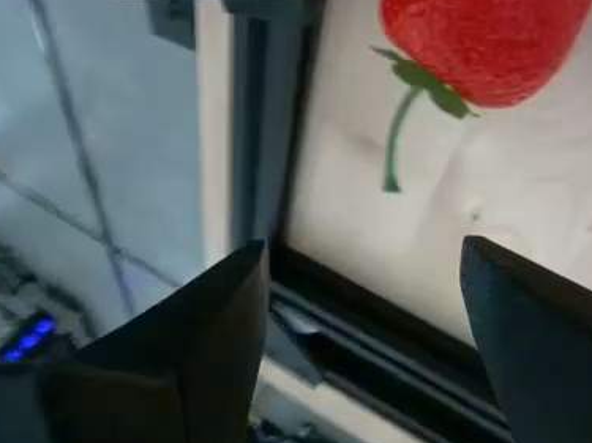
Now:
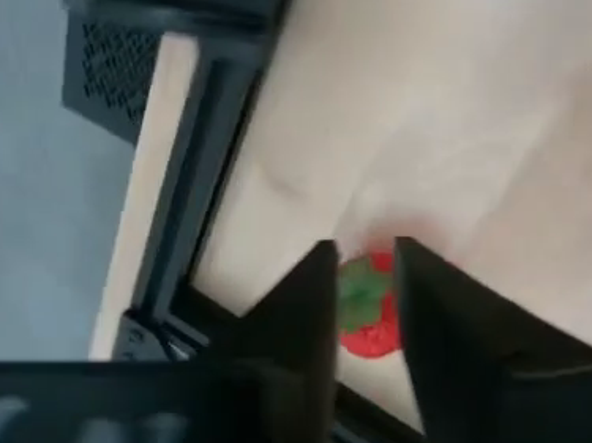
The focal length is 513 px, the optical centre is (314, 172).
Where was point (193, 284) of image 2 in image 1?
[286, 242]
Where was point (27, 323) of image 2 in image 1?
[175, 223]
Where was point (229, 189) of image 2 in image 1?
[306, 150]
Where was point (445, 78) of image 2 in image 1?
out of view
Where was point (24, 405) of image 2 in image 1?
on the gripper
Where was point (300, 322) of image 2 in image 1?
on the gripper
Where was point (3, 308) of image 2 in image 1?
[153, 211]
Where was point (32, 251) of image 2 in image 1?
[165, 161]
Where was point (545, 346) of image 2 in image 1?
on the gripper
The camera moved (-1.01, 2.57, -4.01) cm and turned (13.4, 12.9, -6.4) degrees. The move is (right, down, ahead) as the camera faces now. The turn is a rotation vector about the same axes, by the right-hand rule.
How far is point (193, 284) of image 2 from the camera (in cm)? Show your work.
Same point in image 1: (286, 242)
Lens distortion: small
Corrected for the turn = (286, 242) rotated by (-13.4, -12.9, 6.4) degrees = (145, 366)
Shift in y = 366 - 284 = 82 px
Pixels from centre = 366 - 172 = 194 px
Depth = (focal length * move down - pixels from centre * move ahead) / shift = (513 * 2.57 - 194 * (-4.01)) / 82 = (1318.41 - (-777.94)) / 82 = 2096.35 / 82 = 25.6 cm
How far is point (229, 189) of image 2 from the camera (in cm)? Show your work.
Same point in image 1: (306, 150)
Lens distortion: small
Corrected for the turn = (306, 150) rotated by (-13.4, -12.9, 6.4) degrees = (182, 265)
Shift in y = 265 - 189 = 76 px
Pixels from centre = 265 - 172 = 93 px
Depth = (focal length * move down - pixels from centre * move ahead) / shift = (513 * 2.57 - 93 * (-4.01)) / 76 = (1318.41 - (-372.93)) / 76 = 1691.34 / 76 = 22.3 cm
